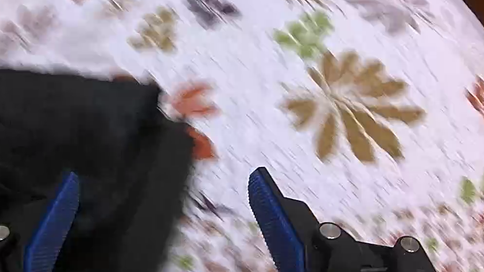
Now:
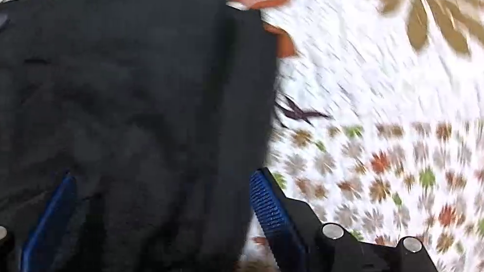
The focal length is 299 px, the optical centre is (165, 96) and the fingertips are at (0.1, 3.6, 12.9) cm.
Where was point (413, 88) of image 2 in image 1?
[314, 192]
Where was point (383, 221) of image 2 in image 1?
out of view
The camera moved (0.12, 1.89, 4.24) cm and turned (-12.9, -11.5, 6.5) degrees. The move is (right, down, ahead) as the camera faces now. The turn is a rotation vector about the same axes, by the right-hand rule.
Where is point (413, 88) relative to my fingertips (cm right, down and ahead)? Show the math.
In image 1: (314, 192)
Lens distortion: too large to triangulate
Depth by eye: about 14.0 cm
Right of the camera: about 15.6 cm
Down from the camera: about -0.5 cm
Offset = (right, down, depth) - fingertips = (15.6, -0.5, 14.0) - (0.1, 3.6, 12.9) = (15.5, -4.1, 1.1) cm
Would closing now pinch that exact spot? no
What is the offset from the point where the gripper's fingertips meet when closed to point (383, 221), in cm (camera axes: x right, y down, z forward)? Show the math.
In image 1: out of view, so can't triangulate
Depth by eye: about 12.1 cm
Right of the camera: about 12.0 cm
Down from the camera: about 6.9 cm
Offset = (right, down, depth) - fingertips = (12.0, 6.9, 12.1) - (0.1, 3.6, 12.9) = (11.9, 3.3, -0.8) cm
Would closing now pinch that exact spot? no
